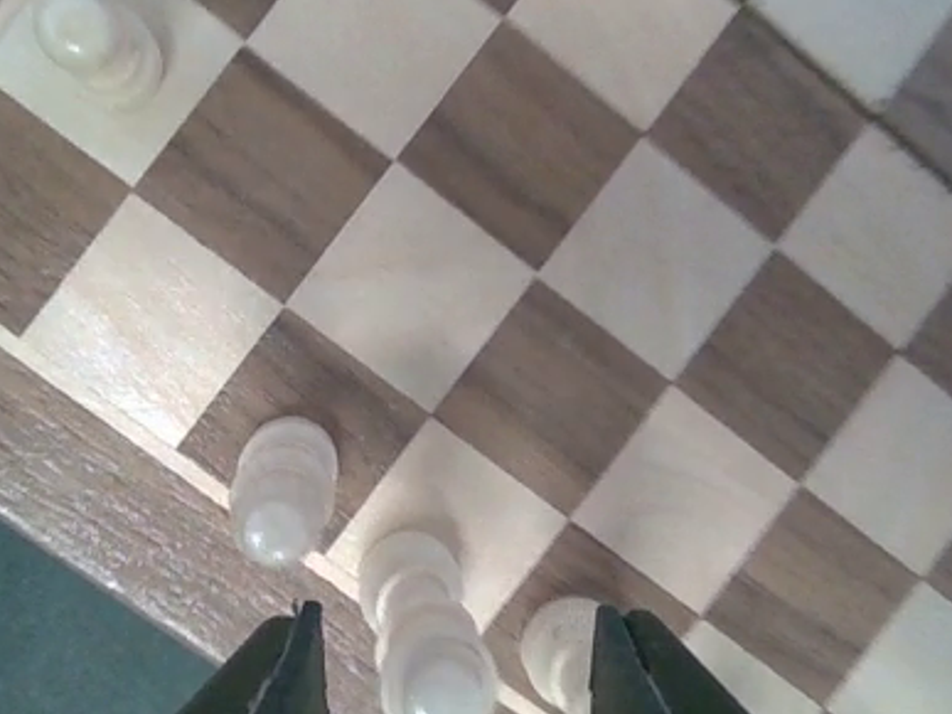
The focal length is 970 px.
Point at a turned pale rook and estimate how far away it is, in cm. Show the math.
Pixel: (434, 663)
Endpoints: (378, 650), (477, 631)
Apparent span = √((477 − 378)² + (650 − 631)²) = 101 px
Actual span ≈ 1.3 cm
Depth = focal length × actual span ÷ apparent span = 970 × 1.3 ÷ 101 = 12.5 cm
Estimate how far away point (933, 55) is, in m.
0.168
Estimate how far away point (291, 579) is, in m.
0.162
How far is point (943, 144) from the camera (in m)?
0.169
